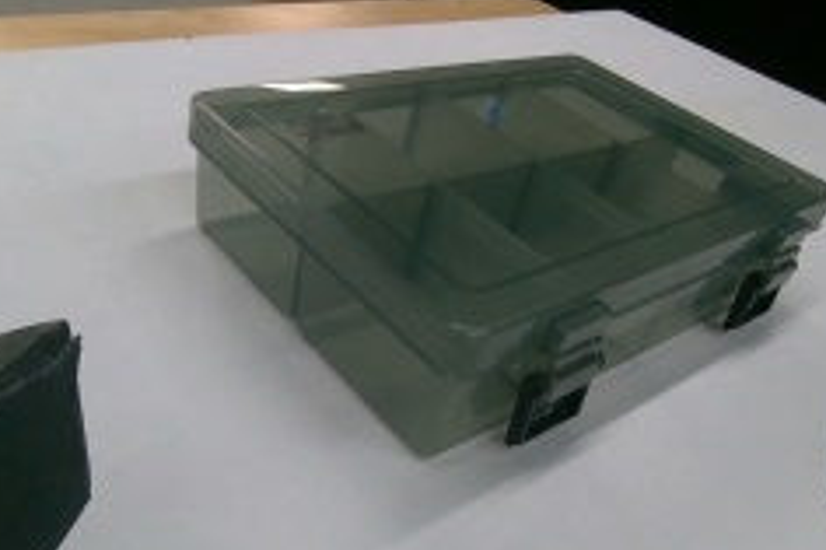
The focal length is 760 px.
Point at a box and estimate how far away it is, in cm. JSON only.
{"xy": [488, 271], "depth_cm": 19.2}
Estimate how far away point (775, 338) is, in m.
0.283
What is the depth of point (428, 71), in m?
0.305
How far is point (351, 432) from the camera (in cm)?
20.5
